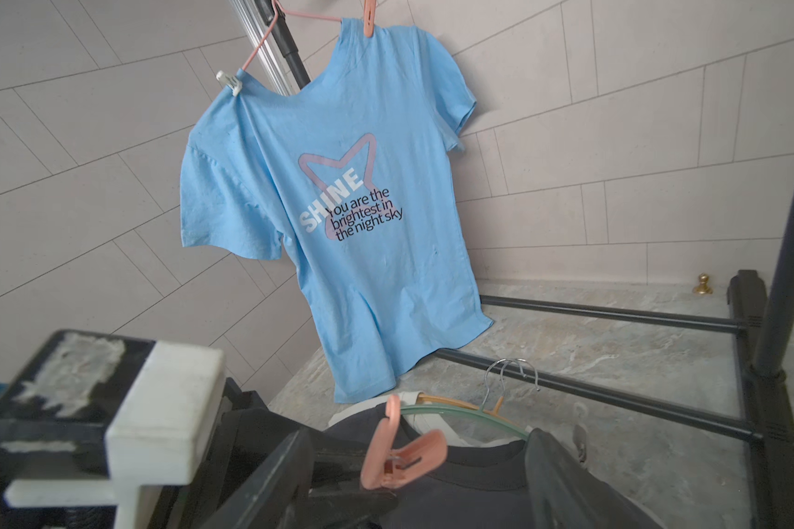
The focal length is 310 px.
Where is the coral pink clothespin at pixel (392, 468) left-right relative to the gripper fingers, and how far? Roughly is fine. Don't use digits.
fifteen millimetres to the left

What's the distance from my viewpoint to the coral pink clothespin at pixel (392, 468)? Roughly is fine. Don't use digits.
one hundred seventy-seven millimetres

Give the vertical distance between the gripper's pointing direction and the coral pink clothespin at pixel (392, 468) in the hand-mounted camera view. Roughly is fine. Don't use digits.
eighty-five millimetres down

